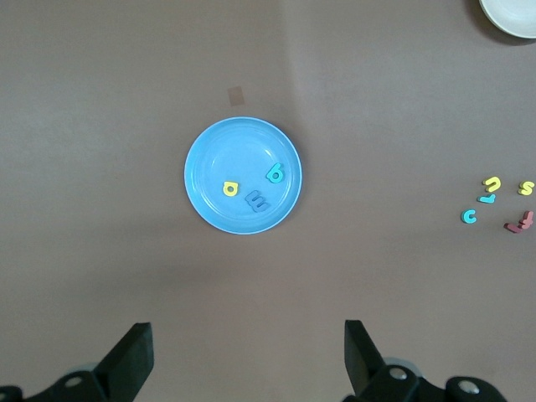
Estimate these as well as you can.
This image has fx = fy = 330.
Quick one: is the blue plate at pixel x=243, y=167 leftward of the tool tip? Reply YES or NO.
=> YES
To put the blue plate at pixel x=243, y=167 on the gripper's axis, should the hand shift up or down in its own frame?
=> up
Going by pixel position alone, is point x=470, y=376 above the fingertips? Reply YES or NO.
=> NO
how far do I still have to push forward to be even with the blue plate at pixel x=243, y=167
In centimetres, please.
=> 40.8 cm
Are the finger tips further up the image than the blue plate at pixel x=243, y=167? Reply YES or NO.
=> NO
